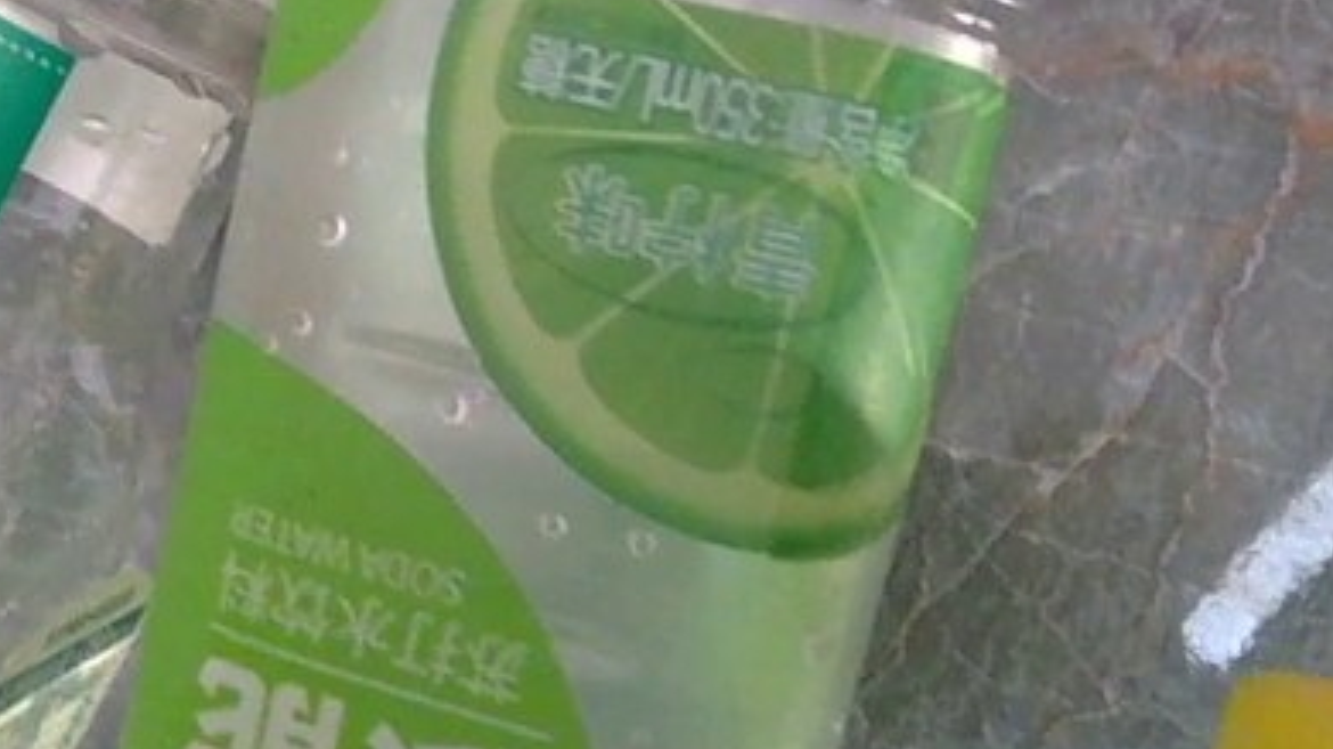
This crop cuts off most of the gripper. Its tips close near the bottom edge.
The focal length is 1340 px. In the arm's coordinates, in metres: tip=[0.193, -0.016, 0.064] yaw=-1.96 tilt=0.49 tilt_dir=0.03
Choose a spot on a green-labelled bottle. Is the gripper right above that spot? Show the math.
Green-labelled bottle: at (589, 552)
Where the gripper would land: (572, 731)
Offset right in the picture ≈ 0.001 m
Offset up in the picture ≈ 0.012 m
Picture right, in the arm's axes = (cos(yaw), sin(yaw)) = (cos(-1.96), sin(-1.96)) = (-0.379, -0.925)
Picture up, in the arm's axes = (-sin(yaw), cos(yaw)) = (0.925, -0.379)
Move = offset right × picture right + offset up × picture up = 0.001 × (-0.379, -0.925) + 0.012 × (0.925, -0.379) = (0.011, -0.005) m
Target = tip + move = (0.193, -0.016) + (0.011, -0.005) = (0.204, -0.021) m
Length of the move = √(0.011² + (-0.005)²) = 0.012 m
Lined up (within 0.02 m)? 0.012 < 0.02, so yes
